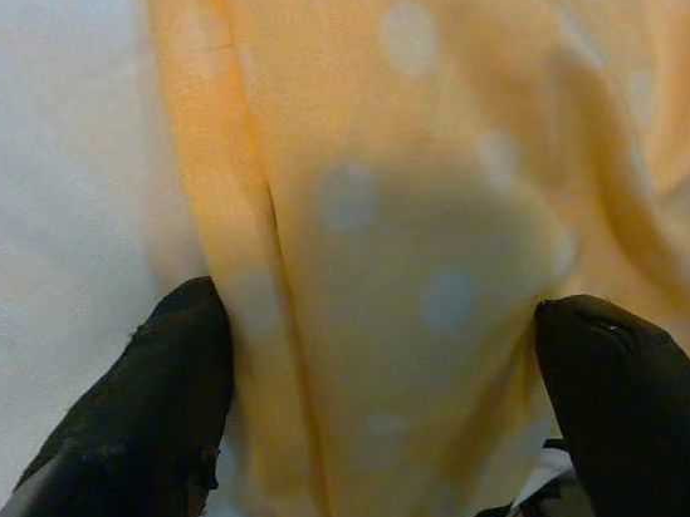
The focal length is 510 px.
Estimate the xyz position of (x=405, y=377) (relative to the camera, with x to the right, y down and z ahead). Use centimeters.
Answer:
(1.1, 2.1, 9.1)

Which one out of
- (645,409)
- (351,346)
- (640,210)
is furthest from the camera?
(640,210)

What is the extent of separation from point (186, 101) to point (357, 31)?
2.9 centimetres

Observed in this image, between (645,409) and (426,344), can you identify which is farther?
(426,344)

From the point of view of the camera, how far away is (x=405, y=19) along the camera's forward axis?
83mm

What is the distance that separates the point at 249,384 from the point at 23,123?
0.06 metres

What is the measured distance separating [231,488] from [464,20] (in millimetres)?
93

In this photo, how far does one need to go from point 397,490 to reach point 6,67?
99mm

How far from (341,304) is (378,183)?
21 mm

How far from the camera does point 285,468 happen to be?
0.305ft

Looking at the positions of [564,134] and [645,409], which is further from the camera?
[564,134]

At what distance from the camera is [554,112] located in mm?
96

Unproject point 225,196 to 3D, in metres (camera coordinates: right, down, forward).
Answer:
(-0.019, -0.010, 0.083)

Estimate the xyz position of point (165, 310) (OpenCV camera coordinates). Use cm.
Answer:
(-2.9, 0.9, 8.3)

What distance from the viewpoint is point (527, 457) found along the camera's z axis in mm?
113

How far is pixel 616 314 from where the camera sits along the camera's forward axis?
0.270 feet

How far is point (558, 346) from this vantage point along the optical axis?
0.295 feet

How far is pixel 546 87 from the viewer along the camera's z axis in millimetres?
94

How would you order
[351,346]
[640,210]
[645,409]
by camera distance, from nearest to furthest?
[645,409]
[351,346]
[640,210]

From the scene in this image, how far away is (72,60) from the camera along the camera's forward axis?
0.08m

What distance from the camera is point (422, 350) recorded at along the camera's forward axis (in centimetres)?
9.1

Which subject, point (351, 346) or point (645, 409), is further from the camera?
point (351, 346)
